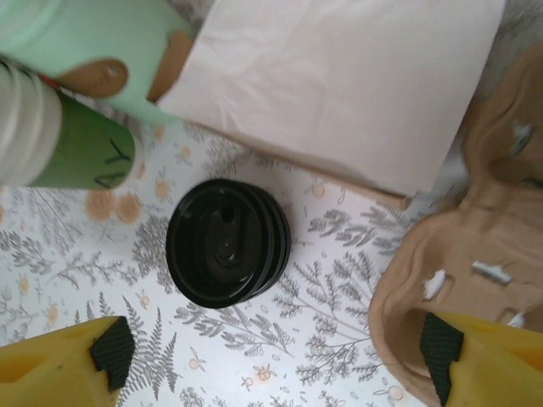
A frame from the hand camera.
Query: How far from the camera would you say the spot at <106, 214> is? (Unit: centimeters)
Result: It's roughly 33.6 cm from the lens.
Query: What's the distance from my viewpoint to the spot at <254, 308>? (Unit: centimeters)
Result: Roughly 26.4 cm from the viewpoint.
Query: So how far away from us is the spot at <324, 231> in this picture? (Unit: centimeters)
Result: About 25.1 cm from the camera.
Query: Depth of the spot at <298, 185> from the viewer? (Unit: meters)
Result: Roughly 0.263 m.
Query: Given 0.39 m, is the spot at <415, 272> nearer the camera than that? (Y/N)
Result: Y
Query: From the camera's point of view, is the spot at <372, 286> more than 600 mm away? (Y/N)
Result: N
